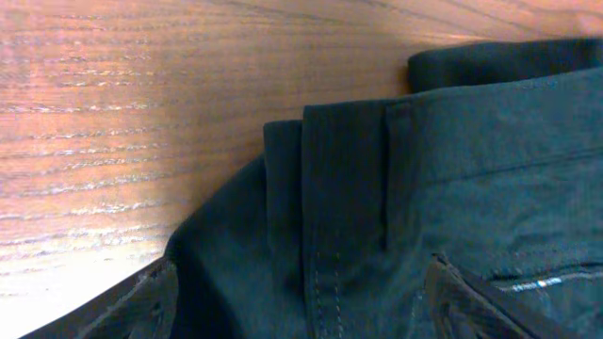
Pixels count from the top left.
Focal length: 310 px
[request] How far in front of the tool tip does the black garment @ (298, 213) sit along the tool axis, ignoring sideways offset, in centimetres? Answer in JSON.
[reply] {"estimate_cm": 2.6}
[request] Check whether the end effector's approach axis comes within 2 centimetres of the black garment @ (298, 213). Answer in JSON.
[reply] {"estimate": true}
